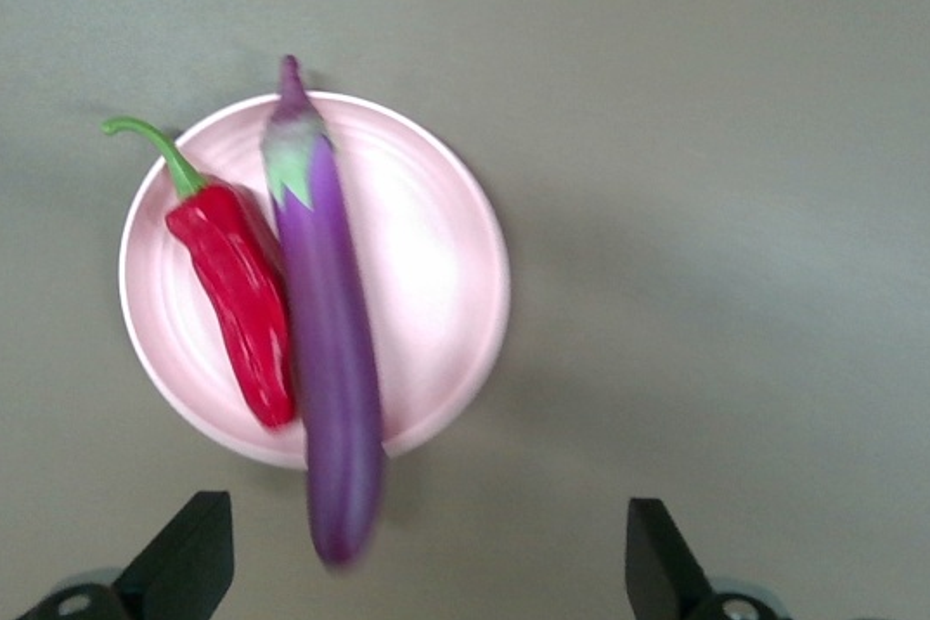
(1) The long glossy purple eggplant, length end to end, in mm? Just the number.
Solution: 252
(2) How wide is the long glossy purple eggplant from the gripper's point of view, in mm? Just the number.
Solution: 36
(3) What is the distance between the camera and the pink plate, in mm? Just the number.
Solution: 377
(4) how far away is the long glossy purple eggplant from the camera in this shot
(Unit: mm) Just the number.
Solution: 330
